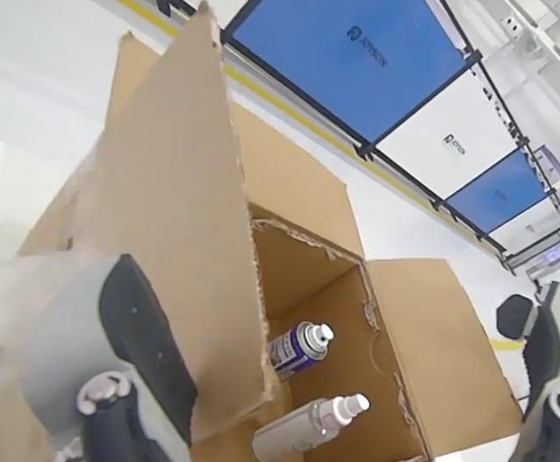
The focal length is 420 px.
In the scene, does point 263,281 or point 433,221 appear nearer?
point 263,281

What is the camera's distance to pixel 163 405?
9.3 centimetres

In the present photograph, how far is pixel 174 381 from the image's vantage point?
0.111 m

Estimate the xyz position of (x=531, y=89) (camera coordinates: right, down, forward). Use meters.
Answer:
(3.707, -2.136, 5.807)

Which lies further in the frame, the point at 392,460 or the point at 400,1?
the point at 400,1

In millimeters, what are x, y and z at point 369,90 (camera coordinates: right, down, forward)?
(649, -1020, 3033)

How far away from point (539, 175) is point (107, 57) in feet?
13.633

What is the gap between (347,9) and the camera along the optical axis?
98.81 inches

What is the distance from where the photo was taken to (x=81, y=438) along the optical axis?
0.271ft

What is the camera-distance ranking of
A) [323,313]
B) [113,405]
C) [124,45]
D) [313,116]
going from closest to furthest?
1. [113,405]
2. [124,45]
3. [323,313]
4. [313,116]

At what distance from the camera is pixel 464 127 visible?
11.721 feet

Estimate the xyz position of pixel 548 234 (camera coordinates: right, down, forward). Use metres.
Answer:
(3.601, 0.031, 5.138)

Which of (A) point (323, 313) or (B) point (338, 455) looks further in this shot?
(A) point (323, 313)

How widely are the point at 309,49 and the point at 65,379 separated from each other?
9.291 feet

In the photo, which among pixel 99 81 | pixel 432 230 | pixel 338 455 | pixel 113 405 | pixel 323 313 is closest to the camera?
pixel 113 405

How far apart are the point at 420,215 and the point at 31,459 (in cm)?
382.5

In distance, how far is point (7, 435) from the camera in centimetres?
25.9

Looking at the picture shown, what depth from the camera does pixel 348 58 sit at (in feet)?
9.111

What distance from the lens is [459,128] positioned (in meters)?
3.576

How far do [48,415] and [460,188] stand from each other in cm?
463.8

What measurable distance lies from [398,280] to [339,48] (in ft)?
8.346

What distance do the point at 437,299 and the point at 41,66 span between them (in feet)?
5.091

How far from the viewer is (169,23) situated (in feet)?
7.540
